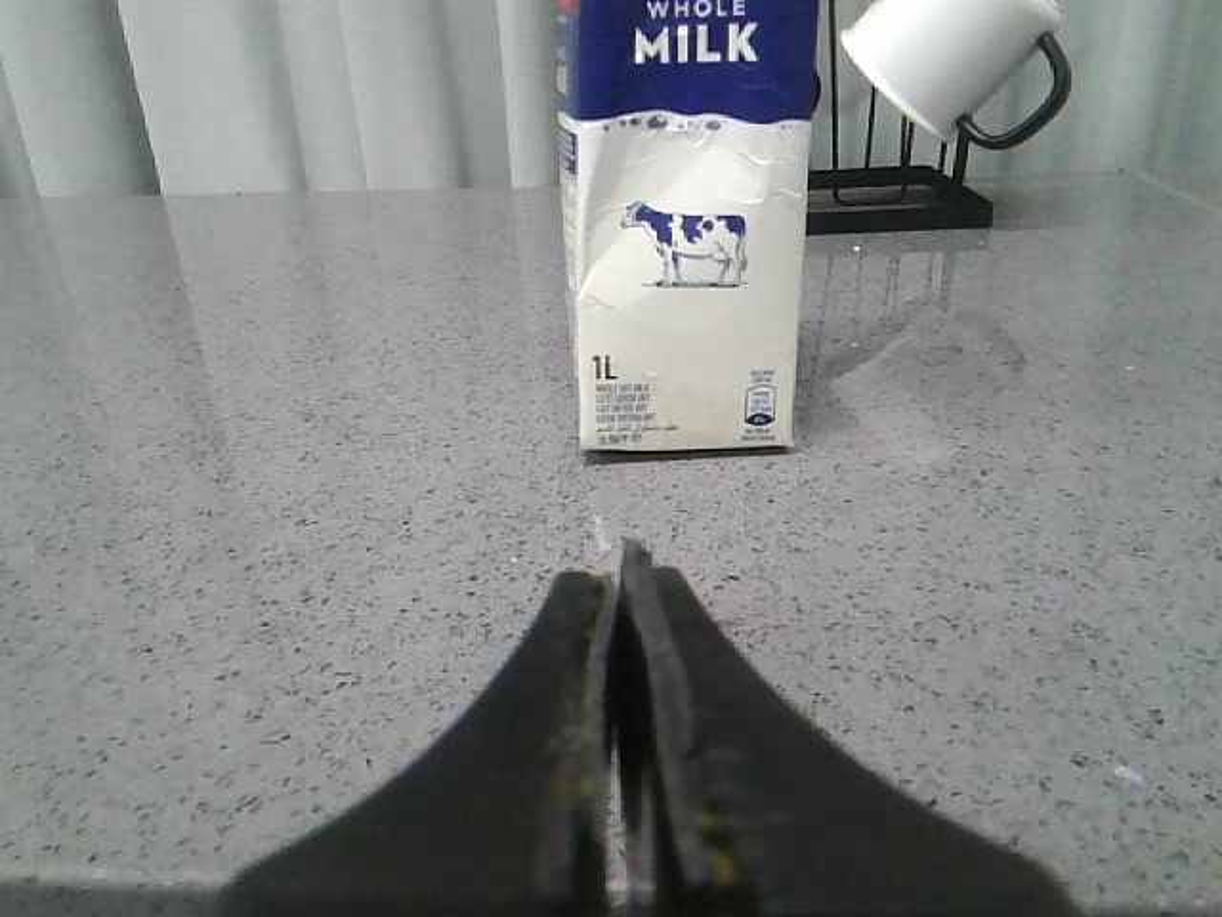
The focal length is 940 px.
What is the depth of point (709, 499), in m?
0.299
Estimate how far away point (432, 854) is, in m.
0.057
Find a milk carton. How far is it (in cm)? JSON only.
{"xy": [690, 94], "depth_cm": 27.2}
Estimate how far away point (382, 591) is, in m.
0.262
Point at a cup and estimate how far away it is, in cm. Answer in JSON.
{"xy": [936, 56], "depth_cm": 51.1}
